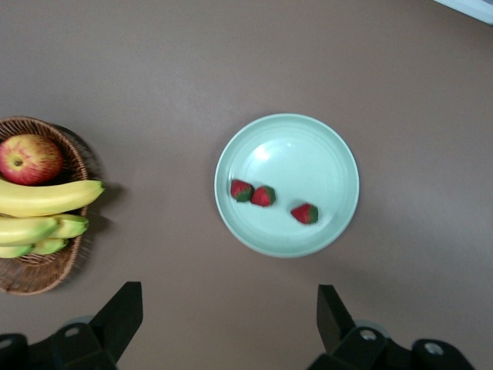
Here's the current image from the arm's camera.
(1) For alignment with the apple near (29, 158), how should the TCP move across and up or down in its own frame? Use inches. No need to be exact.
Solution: The end effector points straight at the apple near (29, 158) after shifting 11 inches left and 3 inches up.
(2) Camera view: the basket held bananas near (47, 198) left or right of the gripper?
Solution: Aligning the TCP with the basket held bananas near (47, 198) requires a shift to the left.
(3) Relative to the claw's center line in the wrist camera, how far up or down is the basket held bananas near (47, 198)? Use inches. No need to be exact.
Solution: To line the gripper up with the basket held bananas near (47, 198) in its own frame, it must move 1 inch up.
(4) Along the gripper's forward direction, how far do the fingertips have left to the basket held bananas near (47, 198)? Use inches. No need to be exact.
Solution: Ignoring sideways offset, the basket held bananas near (47, 198) is ahead of the fingertips along the tool axis by 9 inches.
